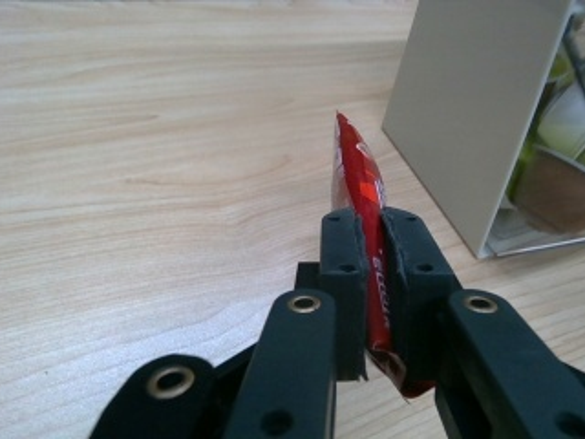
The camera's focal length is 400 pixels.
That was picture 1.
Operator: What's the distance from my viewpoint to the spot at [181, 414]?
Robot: roughly 5.1 centimeters
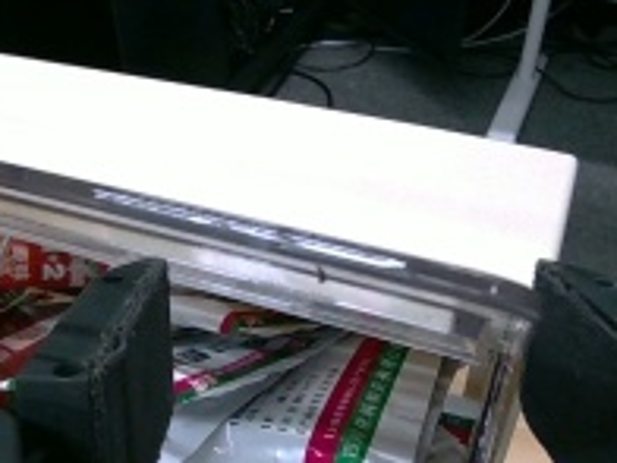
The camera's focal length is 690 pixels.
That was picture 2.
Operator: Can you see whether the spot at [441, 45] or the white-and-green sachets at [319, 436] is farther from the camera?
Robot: the spot at [441, 45]
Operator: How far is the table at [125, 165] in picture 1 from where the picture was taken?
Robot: roughly 24.6 centimeters
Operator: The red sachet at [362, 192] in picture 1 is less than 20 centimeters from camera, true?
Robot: yes
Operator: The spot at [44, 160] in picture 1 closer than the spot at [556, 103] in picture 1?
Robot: no
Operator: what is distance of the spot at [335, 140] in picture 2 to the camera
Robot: roughly 18.0 centimeters
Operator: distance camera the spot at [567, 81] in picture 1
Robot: roughly 16.6 centimeters
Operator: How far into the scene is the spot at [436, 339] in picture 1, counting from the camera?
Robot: roughly 7.4 centimeters
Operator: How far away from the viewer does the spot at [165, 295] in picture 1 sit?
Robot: roughly 19.6 centimeters
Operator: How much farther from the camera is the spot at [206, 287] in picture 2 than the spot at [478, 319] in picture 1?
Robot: 7.3 centimeters
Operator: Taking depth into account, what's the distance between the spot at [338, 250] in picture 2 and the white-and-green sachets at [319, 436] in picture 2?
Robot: roughly 6.0 centimeters
